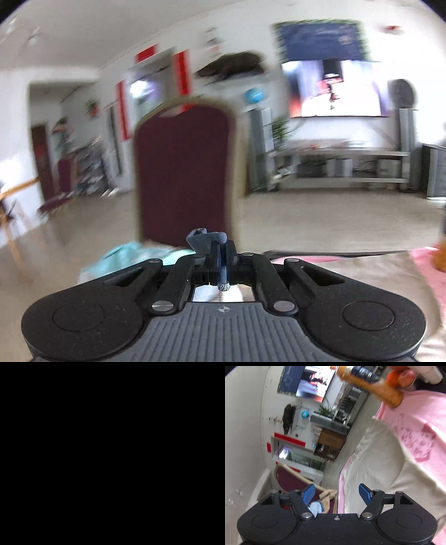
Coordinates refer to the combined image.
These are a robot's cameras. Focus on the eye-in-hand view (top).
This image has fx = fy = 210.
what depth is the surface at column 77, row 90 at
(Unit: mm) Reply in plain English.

The distance between the lens and the surface at column 77, row 90 is 3282 millimeters.

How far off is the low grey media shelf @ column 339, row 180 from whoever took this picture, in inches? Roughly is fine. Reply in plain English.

In this image, the depth of the low grey media shelf @ column 339, row 180 is roughly 78 inches.

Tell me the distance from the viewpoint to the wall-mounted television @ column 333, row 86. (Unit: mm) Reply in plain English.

From the lens, the wall-mounted television @ column 333, row 86 is about 1809 millimeters away.

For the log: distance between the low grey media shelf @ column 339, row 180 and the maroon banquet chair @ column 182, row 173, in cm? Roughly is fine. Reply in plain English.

The 3D distance between the low grey media shelf @ column 339, row 180 and the maroon banquet chair @ column 182, row 173 comes to 196 centimeters.

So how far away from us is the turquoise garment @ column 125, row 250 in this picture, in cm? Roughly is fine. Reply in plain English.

In this image, the depth of the turquoise garment @ column 125, row 250 is roughly 42 centimeters.

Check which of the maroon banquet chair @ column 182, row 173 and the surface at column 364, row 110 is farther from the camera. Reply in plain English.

Of the maroon banquet chair @ column 182, row 173 and the surface at column 364, row 110, the more remote from the camera is the surface at column 364, row 110.

